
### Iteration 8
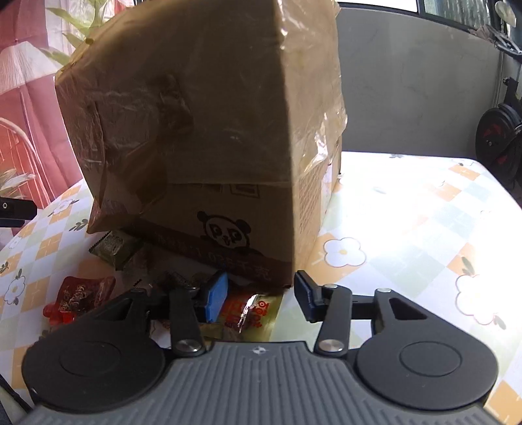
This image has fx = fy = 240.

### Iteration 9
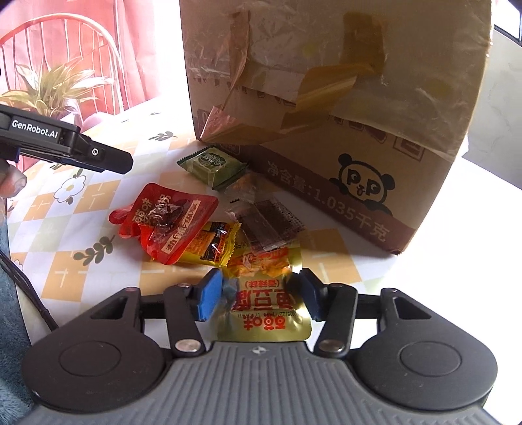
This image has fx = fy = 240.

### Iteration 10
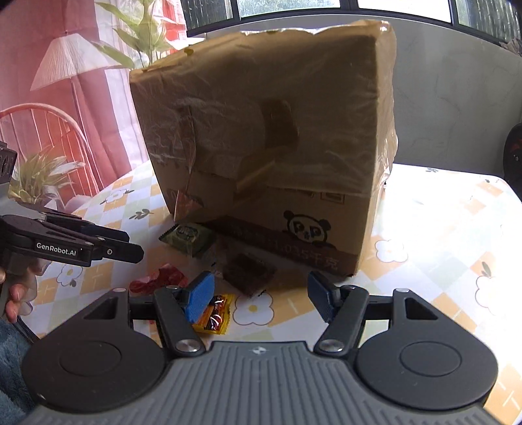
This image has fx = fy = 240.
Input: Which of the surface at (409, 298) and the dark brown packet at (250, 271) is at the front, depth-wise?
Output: surface at (409, 298)
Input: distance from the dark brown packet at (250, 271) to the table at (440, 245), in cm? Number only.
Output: 23.2
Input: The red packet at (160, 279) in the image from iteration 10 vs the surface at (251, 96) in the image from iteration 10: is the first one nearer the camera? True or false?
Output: false
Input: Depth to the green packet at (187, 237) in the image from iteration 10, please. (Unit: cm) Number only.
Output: 29.1
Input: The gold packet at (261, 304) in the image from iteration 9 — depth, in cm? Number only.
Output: 12.1
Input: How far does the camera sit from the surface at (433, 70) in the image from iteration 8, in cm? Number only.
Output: 99.3
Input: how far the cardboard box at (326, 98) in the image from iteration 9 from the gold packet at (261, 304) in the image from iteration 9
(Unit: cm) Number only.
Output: 11.9
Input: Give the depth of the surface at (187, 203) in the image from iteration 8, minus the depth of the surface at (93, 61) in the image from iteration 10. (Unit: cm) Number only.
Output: -24.3
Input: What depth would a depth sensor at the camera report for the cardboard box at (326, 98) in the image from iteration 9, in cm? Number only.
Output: 12.5
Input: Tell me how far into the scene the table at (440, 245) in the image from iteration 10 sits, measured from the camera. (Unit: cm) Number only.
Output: 23.4
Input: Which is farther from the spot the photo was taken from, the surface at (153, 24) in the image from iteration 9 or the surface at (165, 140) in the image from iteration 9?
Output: surface at (153, 24) in the image from iteration 9
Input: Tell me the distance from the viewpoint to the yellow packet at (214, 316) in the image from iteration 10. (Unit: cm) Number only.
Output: 19.5
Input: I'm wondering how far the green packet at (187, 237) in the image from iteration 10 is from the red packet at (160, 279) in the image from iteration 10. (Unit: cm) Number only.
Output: 6.8
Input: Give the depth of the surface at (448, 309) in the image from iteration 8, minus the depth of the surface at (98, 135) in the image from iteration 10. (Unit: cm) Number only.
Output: -37.2
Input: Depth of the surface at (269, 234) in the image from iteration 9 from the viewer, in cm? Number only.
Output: 19.6
